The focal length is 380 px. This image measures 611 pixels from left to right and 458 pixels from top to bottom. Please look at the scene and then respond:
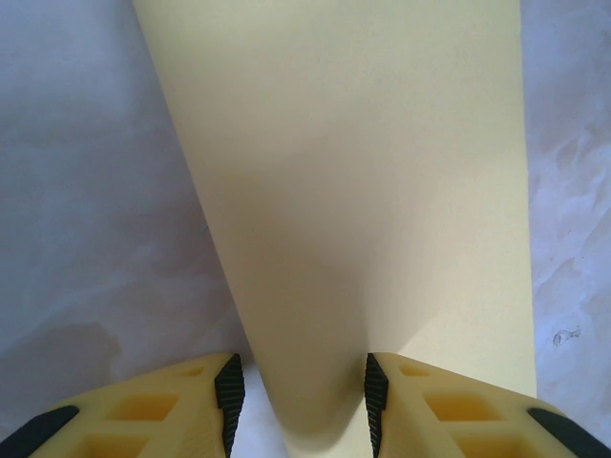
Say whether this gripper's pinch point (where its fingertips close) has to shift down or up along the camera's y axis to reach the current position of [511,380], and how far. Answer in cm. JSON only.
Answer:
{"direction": "down", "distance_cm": 1.8}

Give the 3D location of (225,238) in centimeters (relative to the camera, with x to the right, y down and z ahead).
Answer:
(-1.6, 0.1, 8.3)

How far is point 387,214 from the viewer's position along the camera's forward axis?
0.10 m

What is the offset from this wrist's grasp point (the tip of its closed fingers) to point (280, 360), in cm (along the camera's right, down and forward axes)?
(-0.6, -0.2, 0.1)

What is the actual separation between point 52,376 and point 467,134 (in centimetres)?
11.4

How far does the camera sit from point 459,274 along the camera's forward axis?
110 mm

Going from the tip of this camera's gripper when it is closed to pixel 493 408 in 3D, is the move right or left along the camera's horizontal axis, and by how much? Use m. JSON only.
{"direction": "right", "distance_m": 0.033}

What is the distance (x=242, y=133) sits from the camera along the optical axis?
7.8 cm

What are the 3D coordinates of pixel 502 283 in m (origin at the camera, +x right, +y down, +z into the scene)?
(0.064, 0.016, 0.118)

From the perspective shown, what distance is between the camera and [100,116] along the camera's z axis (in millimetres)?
70

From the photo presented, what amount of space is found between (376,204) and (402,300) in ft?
0.10

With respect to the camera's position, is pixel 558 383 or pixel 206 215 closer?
pixel 206 215

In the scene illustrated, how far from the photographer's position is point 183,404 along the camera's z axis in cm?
6.6

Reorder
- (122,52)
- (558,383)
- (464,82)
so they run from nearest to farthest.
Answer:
(122,52) < (464,82) < (558,383)

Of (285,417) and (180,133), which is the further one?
(285,417)

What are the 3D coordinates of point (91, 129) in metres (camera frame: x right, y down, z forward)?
(-0.039, -0.019, 0.070)

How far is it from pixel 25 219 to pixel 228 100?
4.5 cm

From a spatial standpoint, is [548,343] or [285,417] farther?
[548,343]

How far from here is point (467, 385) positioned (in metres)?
0.07

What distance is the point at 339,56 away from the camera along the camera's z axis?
0.08 metres

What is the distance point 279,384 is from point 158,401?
0.111ft

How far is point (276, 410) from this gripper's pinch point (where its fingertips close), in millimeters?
16

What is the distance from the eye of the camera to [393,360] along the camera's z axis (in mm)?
84

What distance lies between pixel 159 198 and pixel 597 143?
0.13m

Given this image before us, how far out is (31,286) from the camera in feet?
0.24

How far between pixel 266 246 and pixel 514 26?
8.5 centimetres

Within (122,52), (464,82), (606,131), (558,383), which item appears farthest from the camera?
(558,383)
